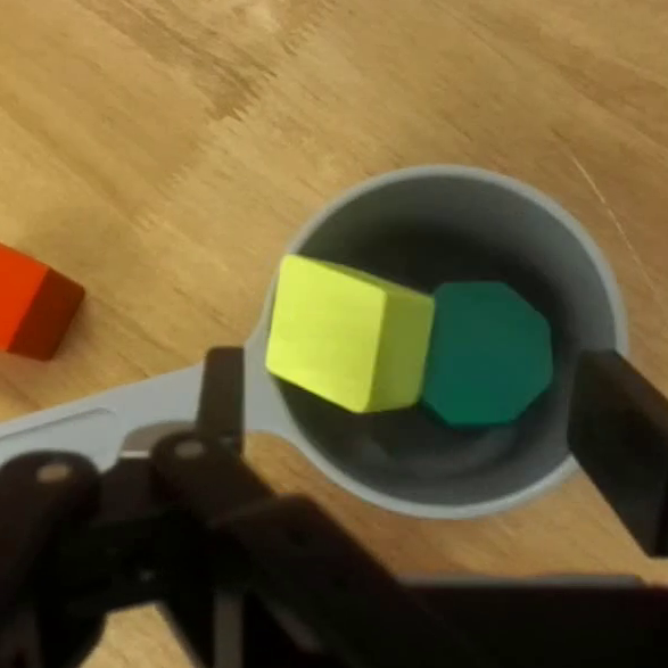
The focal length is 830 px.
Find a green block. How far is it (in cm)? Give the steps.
Position in the image: (491, 352)
Edges: (488, 281), (488, 427)
Apparent size = 427 - 281 = 146 px
True size: about 3.8 cm
Depth = focal length * true size / apparent size = 830 * 3.8 / 146 = 21.6 cm
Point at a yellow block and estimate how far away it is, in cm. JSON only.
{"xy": [345, 337], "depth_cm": 19.0}
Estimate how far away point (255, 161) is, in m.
0.277
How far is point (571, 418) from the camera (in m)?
0.167
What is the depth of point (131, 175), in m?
0.282
